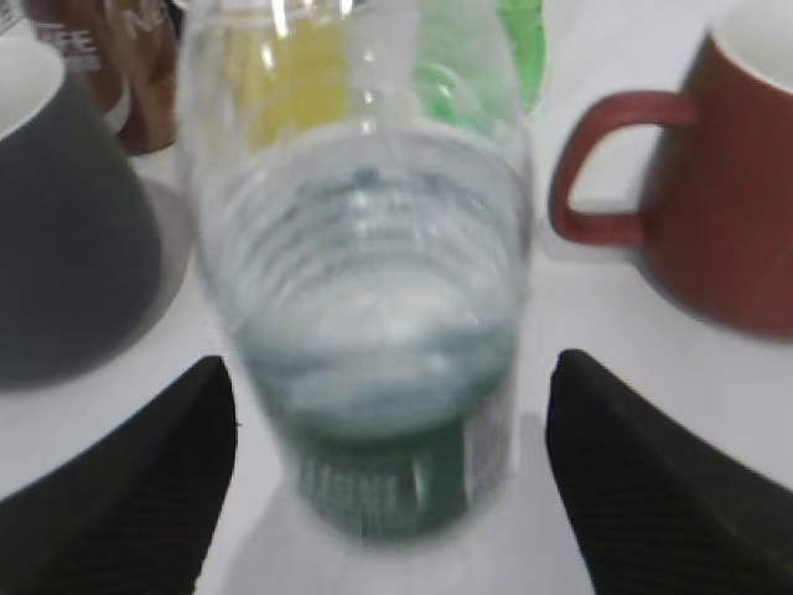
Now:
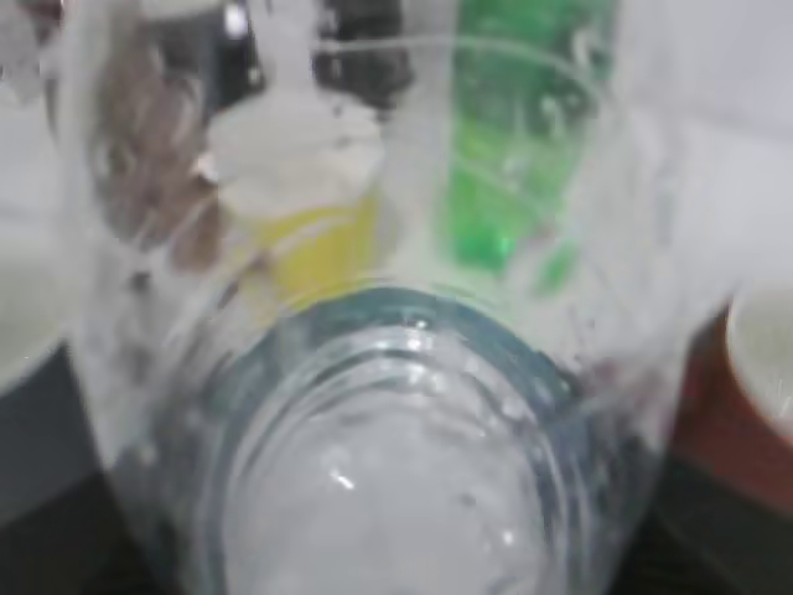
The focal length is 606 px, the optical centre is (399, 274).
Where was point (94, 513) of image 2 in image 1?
on the gripper
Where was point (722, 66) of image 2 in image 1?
out of view
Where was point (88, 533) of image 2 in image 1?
on the gripper
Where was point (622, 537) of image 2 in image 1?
on the gripper
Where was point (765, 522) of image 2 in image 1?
on the gripper
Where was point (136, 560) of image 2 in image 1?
on the gripper
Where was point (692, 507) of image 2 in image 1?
on the gripper
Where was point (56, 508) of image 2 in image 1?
on the gripper
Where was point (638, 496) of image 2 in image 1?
on the gripper
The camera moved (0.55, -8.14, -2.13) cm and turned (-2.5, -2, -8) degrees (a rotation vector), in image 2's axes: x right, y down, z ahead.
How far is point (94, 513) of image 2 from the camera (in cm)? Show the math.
Match in image 1: it moves with the camera, so can't triangulate
Depth ≈ 7.0 cm
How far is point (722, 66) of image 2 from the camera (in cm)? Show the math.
Match in image 1: out of view, so can't triangulate
Depth ≈ 36.3 cm
